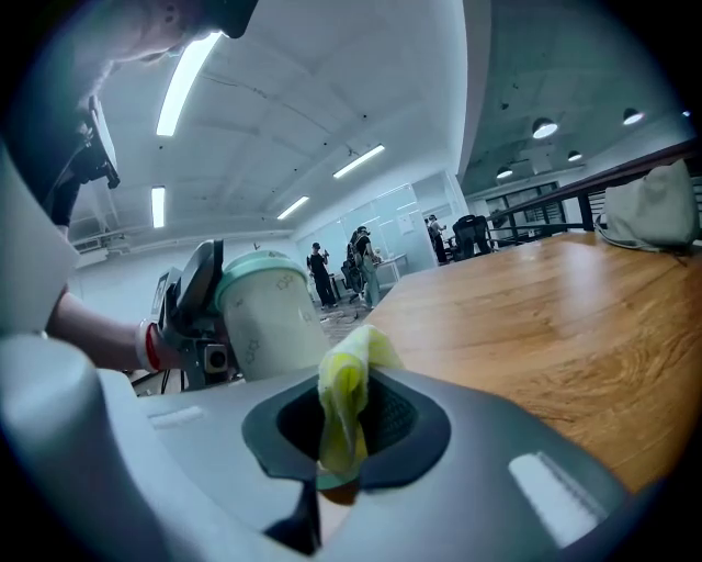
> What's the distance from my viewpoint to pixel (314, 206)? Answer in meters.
approximately 4.8 m
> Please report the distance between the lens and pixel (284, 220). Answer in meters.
approximately 5.2 m
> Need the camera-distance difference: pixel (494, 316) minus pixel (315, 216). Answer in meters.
approximately -4.7 m
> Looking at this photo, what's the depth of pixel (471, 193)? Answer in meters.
approximately 4.6 m
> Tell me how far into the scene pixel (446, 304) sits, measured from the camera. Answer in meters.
approximately 0.4 m
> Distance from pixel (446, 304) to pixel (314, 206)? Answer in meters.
approximately 5.2 m
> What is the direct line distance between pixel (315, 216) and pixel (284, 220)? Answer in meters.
approximately 1.1 m
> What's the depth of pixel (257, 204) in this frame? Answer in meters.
approximately 4.4 m
